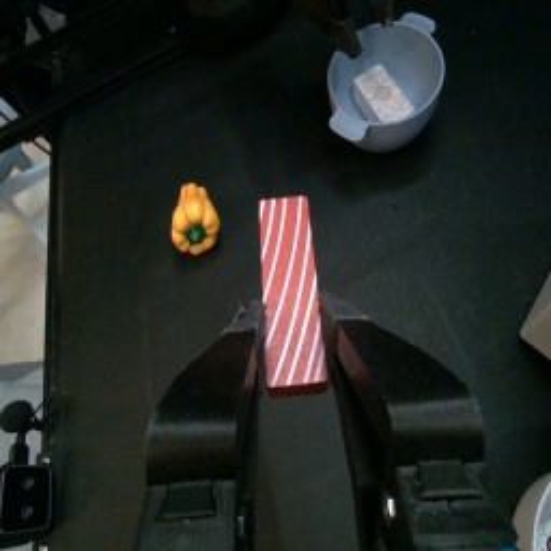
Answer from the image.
Looking at point (534, 450) and point (513, 160), the one further back is point (513, 160).
